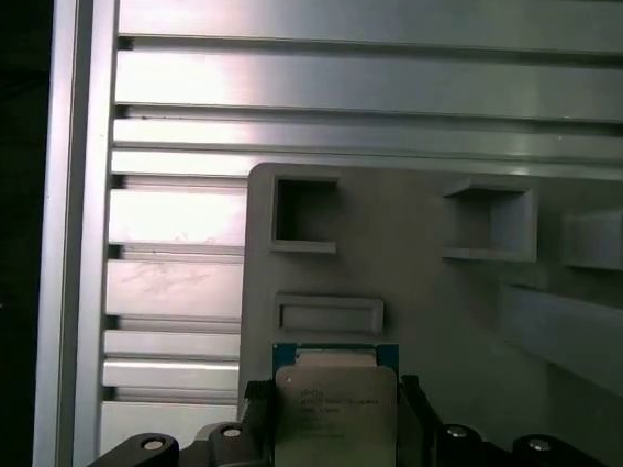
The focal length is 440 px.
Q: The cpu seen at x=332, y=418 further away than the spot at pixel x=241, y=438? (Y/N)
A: Y
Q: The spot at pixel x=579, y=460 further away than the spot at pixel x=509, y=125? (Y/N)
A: N
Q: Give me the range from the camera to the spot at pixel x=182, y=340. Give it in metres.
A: 0.246 metres
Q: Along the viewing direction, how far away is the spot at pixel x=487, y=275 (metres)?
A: 0.241 metres
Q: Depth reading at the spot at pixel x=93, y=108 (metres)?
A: 0.246 metres
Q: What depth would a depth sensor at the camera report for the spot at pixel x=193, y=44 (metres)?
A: 0.248 metres
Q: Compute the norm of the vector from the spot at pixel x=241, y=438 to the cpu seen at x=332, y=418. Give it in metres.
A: 0.050 metres
